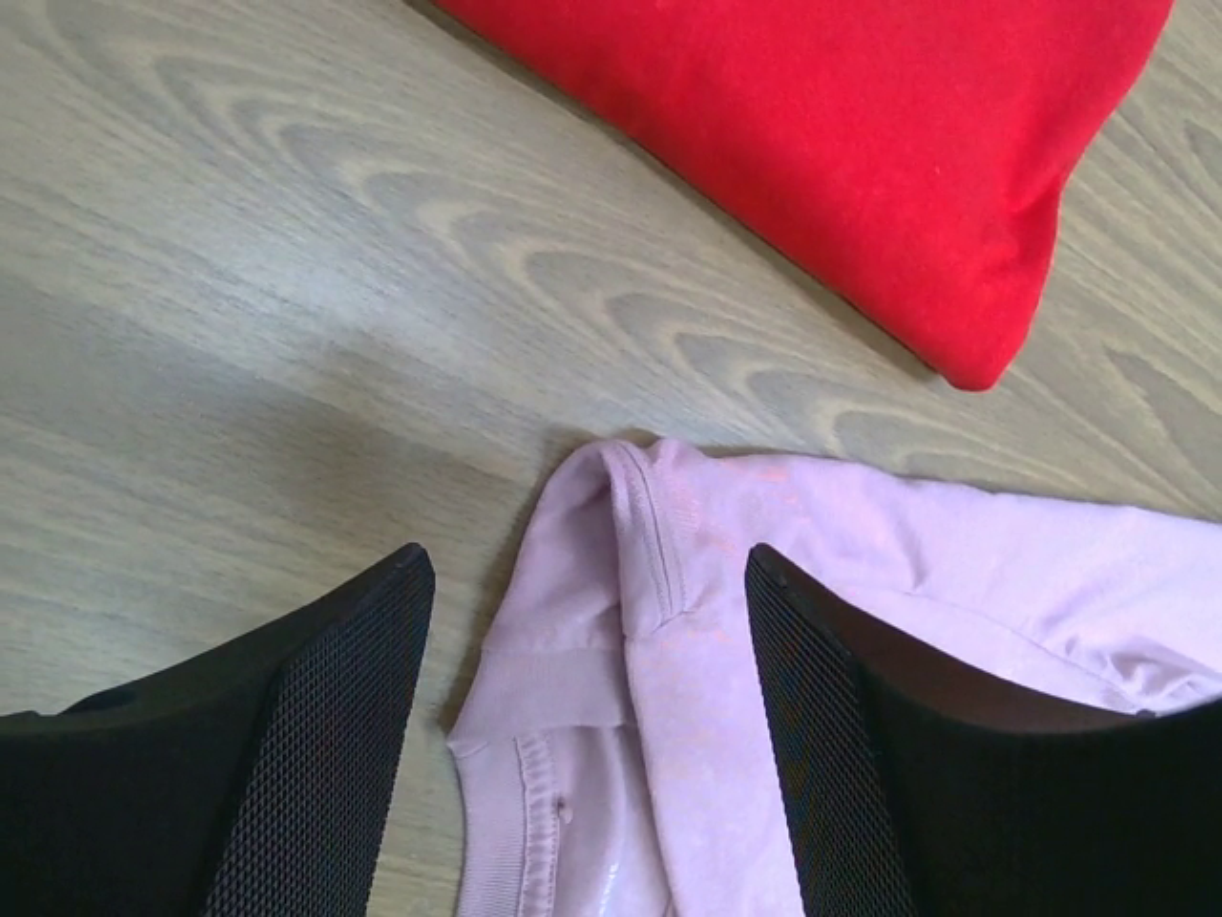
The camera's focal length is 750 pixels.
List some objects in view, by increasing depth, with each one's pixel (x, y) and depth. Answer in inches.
1. red cushion: [915, 157]; 8.2 in
2. pink cloth: [610, 742]; 8.8 in

